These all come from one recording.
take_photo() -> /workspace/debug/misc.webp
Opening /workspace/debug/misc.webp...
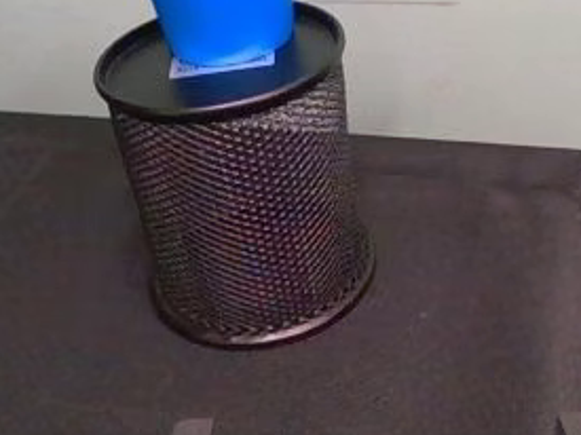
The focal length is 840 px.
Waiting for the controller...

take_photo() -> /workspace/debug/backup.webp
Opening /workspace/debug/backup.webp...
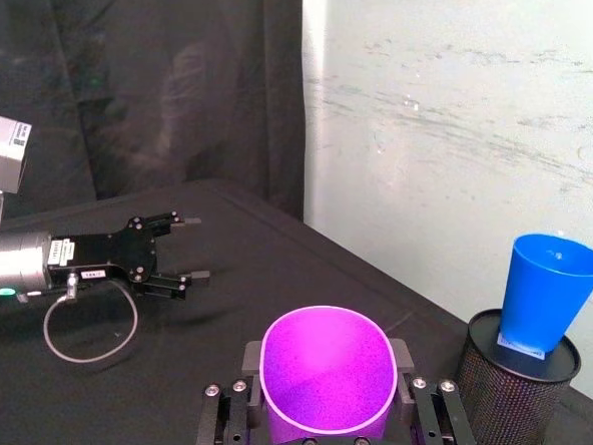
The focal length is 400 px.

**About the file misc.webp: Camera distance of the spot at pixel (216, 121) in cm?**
It's about 24.6 cm away.

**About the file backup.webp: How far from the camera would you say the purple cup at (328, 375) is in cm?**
Estimated at 17.0 cm.

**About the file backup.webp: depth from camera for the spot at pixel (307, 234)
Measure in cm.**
It's about 68.2 cm away.

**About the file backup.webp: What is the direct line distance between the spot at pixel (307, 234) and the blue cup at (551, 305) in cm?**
~43.3 cm

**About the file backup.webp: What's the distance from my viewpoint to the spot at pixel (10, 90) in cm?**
The spot at pixel (10, 90) sits about 65.0 cm away.

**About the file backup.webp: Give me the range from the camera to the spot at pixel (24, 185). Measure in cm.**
It's about 71.1 cm away.

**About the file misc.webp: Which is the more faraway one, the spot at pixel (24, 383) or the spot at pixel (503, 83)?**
I'd go with the spot at pixel (503, 83).

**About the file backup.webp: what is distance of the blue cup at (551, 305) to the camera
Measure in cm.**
That's 28.6 cm.

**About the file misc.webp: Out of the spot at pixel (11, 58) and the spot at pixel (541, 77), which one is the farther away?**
The spot at pixel (11, 58) is further.

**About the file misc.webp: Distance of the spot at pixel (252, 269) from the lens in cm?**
Somewhere near 28.2 cm.

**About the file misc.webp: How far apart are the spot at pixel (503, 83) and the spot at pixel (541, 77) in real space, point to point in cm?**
About 3.0 cm, straight-line.

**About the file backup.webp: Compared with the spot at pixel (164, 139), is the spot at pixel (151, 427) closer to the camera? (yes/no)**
yes

